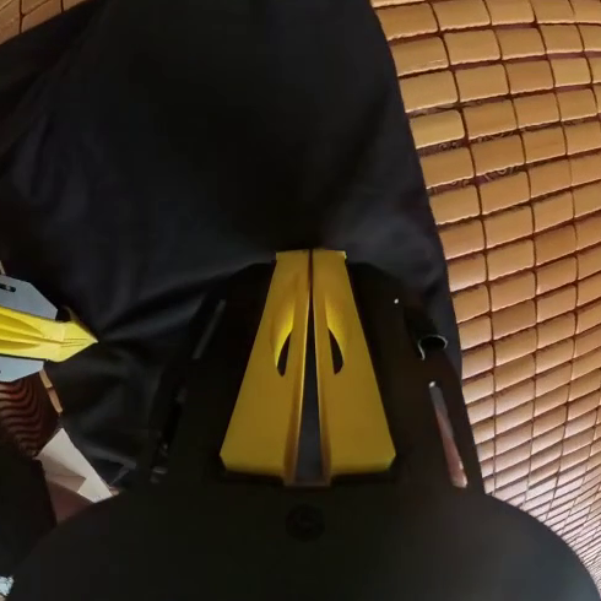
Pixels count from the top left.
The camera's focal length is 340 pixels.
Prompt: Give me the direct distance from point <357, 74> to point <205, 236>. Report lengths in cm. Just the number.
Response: 12

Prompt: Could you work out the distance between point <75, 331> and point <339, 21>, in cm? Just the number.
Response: 23

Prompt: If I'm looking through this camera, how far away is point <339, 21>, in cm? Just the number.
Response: 14

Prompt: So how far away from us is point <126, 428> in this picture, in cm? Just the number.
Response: 23

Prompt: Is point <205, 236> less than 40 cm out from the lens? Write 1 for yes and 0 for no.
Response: 1

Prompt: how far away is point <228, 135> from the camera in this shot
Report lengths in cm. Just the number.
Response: 16

